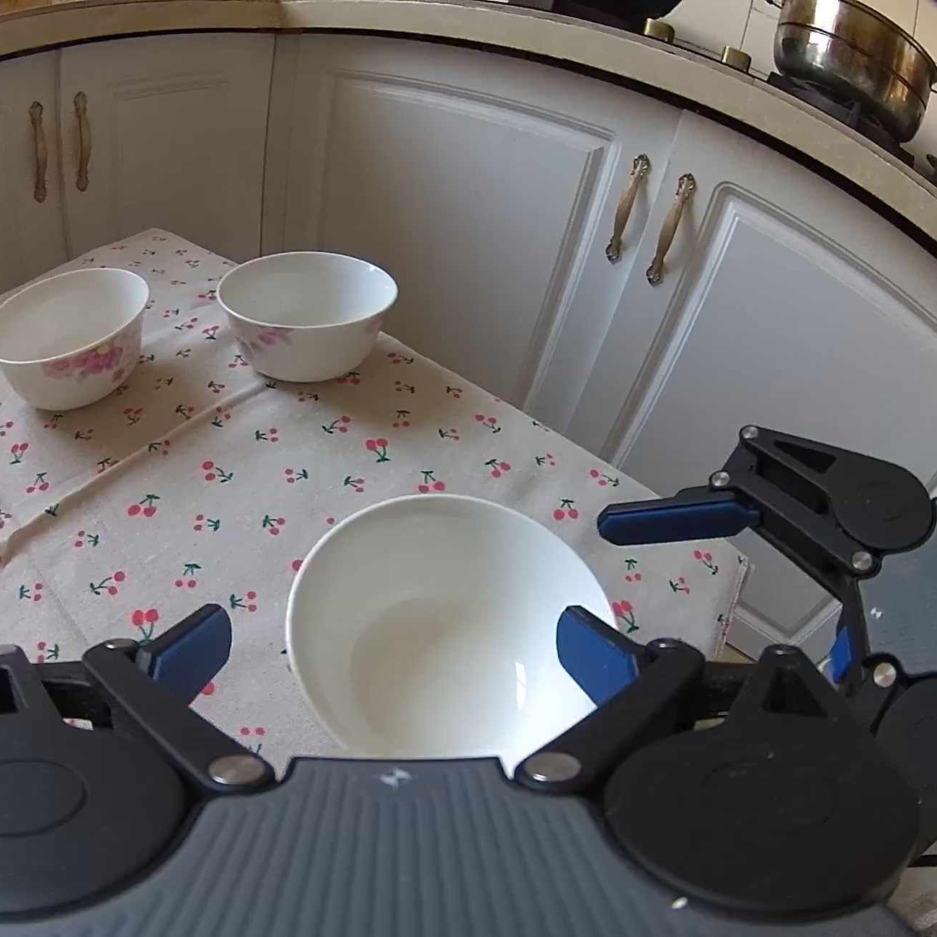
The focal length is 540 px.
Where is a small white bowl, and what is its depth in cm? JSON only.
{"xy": [294, 290], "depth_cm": 34.5}
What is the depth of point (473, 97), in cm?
54.9
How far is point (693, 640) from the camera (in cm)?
23.0
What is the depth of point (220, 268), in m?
0.424
